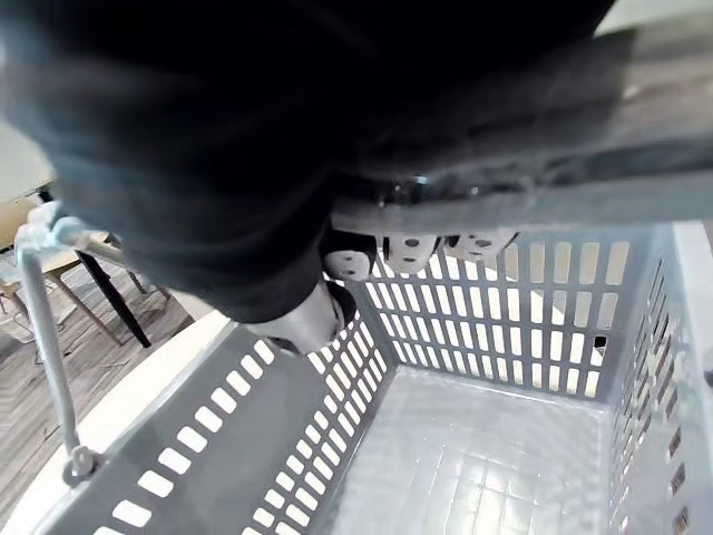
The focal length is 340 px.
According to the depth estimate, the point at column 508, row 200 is 6.5 centimetres from the camera.
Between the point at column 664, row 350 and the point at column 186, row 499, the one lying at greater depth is the point at column 186, row 499.
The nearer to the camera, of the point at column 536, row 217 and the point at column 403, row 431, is the point at column 536, row 217.
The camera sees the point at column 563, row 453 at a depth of 25.0 centimetres.
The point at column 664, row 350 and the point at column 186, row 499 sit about 23.7 centimetres from each other.
